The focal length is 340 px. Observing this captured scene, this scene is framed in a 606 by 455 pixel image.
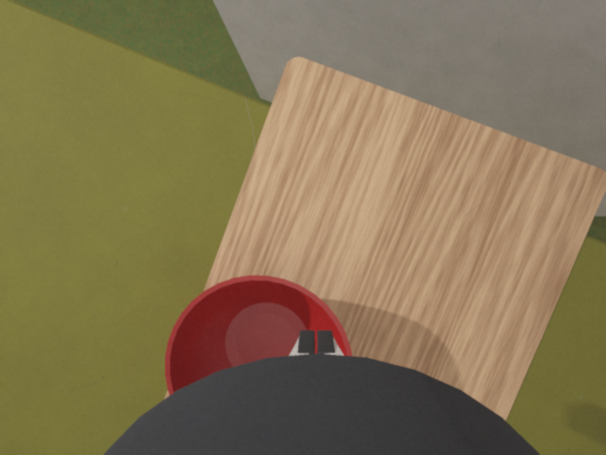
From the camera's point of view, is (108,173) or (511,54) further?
(511,54)

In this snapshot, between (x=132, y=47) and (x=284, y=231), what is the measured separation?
3.872 feet

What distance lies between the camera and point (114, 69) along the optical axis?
0.767ft

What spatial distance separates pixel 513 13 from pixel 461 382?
36.9 centimetres

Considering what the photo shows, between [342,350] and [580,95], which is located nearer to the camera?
[342,350]

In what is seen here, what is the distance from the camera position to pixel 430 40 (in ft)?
1.487

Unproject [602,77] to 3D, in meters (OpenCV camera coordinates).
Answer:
(0.347, -0.174, 0.394)

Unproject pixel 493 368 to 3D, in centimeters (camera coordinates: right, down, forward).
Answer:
(13.2, 9.8, 23.4)

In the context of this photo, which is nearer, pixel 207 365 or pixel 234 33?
pixel 207 365

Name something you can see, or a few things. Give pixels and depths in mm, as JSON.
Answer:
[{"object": "bowl", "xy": [244, 327], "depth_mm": 235}]

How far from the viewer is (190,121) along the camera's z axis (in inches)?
9.20

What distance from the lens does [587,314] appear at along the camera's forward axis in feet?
0.758

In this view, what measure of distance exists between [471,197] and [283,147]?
132mm

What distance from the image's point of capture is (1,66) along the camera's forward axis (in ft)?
0.775

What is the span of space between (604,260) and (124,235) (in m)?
0.330

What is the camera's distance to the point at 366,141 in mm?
230

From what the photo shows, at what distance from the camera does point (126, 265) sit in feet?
0.789

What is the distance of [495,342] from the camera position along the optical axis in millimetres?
234
